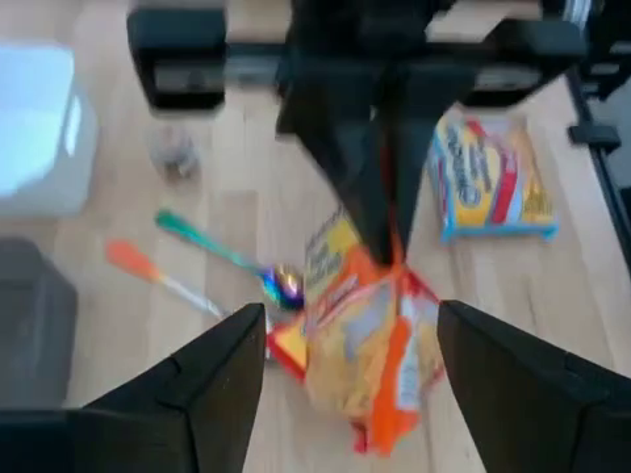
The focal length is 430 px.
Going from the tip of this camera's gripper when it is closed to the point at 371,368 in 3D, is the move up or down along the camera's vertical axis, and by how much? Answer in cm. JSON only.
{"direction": "down", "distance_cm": 3.0}

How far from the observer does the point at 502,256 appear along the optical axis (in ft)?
1.388

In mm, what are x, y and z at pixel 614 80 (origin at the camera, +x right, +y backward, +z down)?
(489, -698, -255)

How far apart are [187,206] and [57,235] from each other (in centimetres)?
12.2

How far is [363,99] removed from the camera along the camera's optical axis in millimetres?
159

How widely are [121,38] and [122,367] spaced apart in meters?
0.372

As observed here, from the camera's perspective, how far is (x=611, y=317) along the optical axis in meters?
0.408

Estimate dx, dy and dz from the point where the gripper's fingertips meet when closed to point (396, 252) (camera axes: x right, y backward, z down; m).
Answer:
(0.022, -0.055, -0.014)

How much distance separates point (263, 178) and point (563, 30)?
303 millimetres

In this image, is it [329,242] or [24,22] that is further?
[24,22]

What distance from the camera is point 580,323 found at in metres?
0.403

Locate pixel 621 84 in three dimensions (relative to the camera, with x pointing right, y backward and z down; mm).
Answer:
(506, -707, -251)

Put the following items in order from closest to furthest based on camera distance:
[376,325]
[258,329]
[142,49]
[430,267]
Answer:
[258,329], [142,49], [376,325], [430,267]

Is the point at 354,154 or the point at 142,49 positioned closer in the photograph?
the point at 142,49

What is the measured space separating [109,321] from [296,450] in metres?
0.194

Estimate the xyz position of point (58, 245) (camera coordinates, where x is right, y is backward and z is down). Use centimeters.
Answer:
(-23.9, -39.1, 0.8)

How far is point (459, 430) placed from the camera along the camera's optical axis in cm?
35.8

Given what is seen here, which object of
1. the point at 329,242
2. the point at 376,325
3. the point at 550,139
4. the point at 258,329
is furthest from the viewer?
the point at 550,139

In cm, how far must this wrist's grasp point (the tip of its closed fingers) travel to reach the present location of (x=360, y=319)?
5.9

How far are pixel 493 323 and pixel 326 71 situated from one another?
0.104 metres

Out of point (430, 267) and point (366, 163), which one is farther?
point (430, 267)

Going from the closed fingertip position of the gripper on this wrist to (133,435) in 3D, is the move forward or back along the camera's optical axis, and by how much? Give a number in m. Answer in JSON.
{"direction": "back", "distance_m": 0.066}

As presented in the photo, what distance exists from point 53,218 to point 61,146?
0.285 ft

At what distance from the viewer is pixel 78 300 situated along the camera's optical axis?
372 millimetres

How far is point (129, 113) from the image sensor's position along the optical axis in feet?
1.481

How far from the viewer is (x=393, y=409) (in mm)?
156

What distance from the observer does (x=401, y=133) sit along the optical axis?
165 mm
